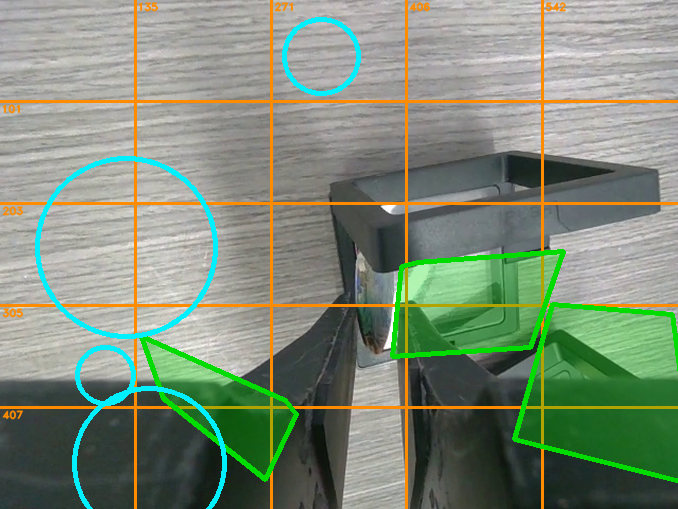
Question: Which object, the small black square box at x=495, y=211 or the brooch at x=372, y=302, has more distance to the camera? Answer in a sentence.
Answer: It would be the brooch.

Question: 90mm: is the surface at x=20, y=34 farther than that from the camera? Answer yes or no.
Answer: yes

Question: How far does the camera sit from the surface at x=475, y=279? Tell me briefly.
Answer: Somewhere near 183mm.

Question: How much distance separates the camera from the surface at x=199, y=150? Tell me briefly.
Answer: Roughly 158mm.

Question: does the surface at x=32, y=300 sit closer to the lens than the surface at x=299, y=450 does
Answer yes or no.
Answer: no

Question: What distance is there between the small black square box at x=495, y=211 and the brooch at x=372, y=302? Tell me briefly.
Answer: About 76mm, straight-line.

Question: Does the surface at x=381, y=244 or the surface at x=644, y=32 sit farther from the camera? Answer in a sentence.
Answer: The surface at x=644, y=32 is farther.

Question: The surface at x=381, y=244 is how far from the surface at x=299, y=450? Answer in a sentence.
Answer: I get 48mm.

